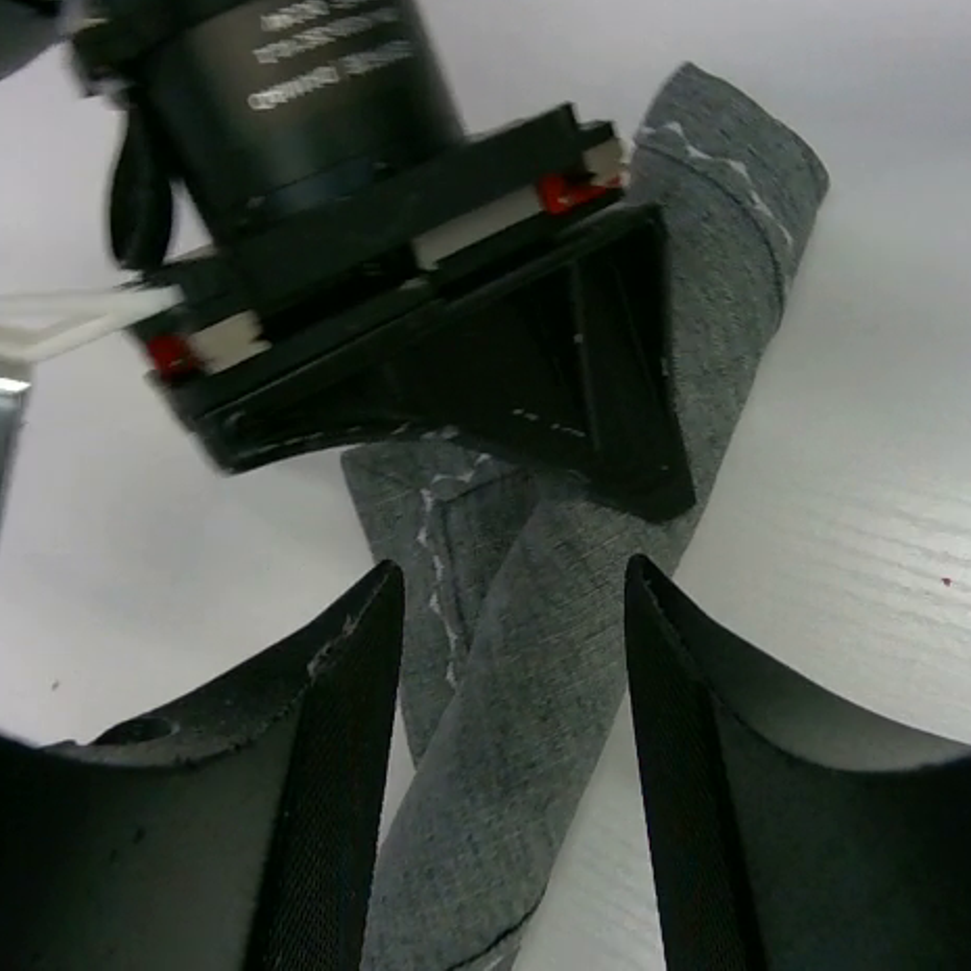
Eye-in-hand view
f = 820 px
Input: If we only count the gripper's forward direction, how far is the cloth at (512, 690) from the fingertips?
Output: 0.6 cm.
